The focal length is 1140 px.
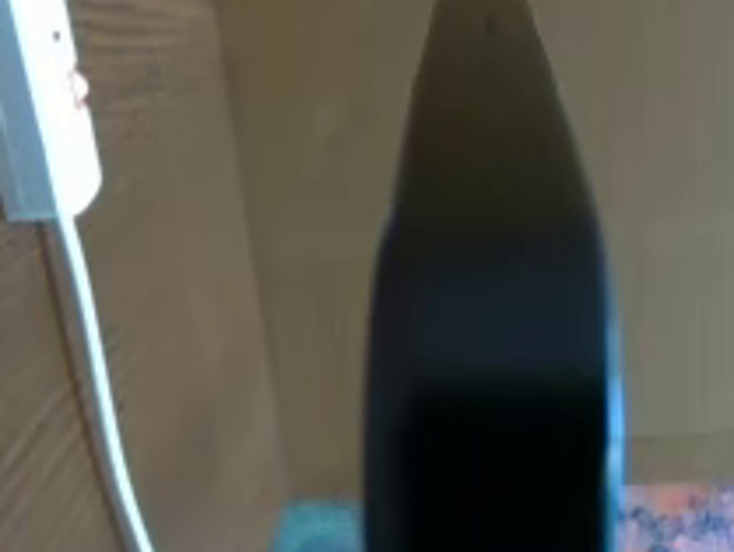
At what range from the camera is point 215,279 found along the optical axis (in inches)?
31.76

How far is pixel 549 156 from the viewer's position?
6.7cm

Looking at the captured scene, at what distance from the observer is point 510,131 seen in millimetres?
71

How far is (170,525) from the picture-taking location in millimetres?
660

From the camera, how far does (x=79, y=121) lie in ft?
1.694

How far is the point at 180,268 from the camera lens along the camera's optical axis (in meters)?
0.727

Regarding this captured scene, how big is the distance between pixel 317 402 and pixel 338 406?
0.018 meters

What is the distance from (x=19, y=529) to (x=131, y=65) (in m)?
0.296

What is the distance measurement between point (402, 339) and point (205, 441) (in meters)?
0.708

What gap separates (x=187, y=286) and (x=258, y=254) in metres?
0.179

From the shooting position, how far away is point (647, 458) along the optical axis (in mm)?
947

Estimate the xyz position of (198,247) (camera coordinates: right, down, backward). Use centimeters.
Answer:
(-10.8, -1.7, -76.6)

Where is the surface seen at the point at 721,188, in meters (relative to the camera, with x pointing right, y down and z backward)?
(0.275, -0.068, -0.871)

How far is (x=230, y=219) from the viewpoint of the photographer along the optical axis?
2.800 ft

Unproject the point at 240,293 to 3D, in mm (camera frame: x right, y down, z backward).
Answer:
(-92, 15, -869)

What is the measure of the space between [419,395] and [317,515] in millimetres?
965

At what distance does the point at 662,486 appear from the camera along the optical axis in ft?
3.131
